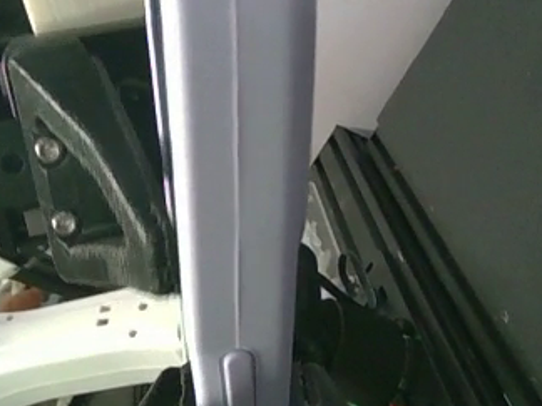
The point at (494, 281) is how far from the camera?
About 412 mm
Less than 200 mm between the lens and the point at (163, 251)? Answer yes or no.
Yes
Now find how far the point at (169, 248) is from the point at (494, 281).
About 330 mm
